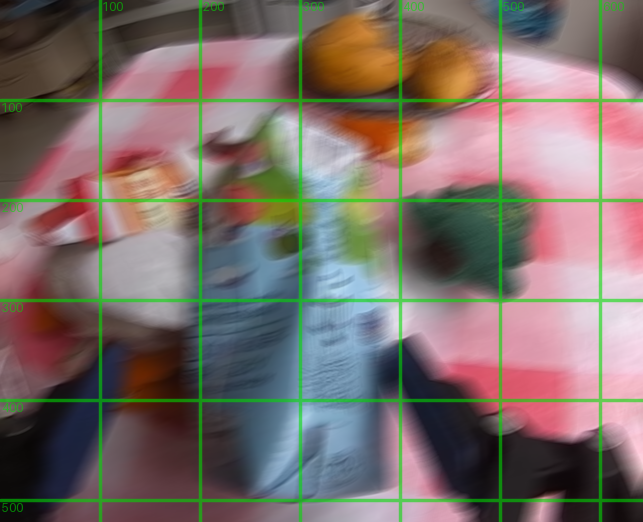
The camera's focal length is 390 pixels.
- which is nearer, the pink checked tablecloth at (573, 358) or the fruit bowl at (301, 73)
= pink checked tablecloth
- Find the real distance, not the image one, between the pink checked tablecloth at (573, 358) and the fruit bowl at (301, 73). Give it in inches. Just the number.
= 9.3
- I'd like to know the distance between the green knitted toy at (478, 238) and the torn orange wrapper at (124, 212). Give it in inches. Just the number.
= 5.5
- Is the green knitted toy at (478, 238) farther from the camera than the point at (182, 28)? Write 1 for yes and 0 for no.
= 0
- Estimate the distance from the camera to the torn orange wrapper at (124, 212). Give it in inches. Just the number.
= 5.3
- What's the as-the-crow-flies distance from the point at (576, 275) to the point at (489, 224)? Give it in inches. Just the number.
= 2.4
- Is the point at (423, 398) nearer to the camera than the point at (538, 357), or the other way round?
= point at (423, 398)
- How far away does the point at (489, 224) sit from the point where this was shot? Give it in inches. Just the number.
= 5.9
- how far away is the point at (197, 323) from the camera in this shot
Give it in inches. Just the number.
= 4.6
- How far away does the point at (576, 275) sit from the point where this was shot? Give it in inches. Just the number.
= 6.3
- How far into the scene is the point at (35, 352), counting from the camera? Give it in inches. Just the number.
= 6.1
